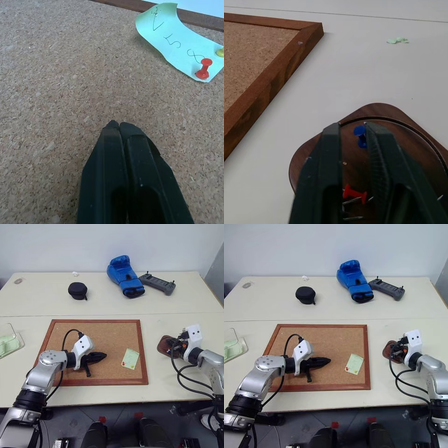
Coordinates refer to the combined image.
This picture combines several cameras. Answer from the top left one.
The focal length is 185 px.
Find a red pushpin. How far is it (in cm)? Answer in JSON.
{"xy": [204, 69], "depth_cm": 12.4}
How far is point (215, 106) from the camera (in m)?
0.116
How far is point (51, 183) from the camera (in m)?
0.090
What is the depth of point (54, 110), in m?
0.113
